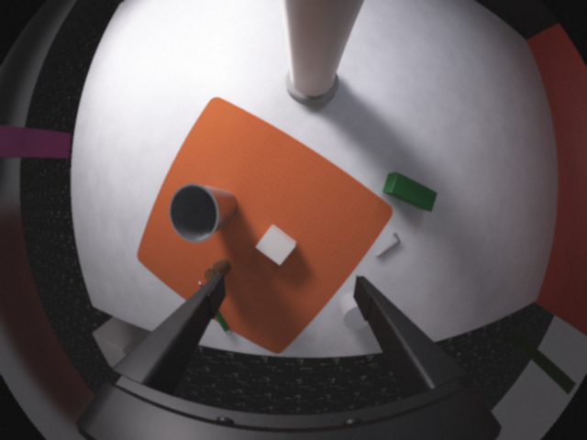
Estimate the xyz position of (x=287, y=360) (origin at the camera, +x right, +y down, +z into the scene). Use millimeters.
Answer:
(-39, 914, 1121)

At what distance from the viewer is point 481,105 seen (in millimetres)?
282

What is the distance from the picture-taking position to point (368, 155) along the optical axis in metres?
0.317

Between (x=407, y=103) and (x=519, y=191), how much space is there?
417mm

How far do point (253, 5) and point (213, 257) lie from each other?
54.9cm

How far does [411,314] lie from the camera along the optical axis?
361 mm

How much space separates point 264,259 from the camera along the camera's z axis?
1.150 feet

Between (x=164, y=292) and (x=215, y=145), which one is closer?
(x=215, y=145)

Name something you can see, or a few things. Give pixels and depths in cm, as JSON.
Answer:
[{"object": "marker", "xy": [221, 321], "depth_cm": 36.2}, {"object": "cup", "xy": [200, 211], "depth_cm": 30.1}, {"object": "block", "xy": [276, 245], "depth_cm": 31.5}, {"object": "hex key", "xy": [390, 246], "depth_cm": 33.3}, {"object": "cylinder", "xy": [217, 269], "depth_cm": 30.8}]

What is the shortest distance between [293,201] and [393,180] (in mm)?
165

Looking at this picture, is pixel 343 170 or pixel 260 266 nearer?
pixel 343 170

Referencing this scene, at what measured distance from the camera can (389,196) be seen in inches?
12.85

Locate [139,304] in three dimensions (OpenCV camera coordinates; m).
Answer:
(-0.387, 0.213, 0.386)

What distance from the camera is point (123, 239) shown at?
0.360 metres

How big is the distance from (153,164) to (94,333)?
136.6 centimetres

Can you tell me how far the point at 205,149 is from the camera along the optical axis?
0.325m

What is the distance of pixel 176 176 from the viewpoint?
334 mm

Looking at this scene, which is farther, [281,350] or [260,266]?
[281,350]
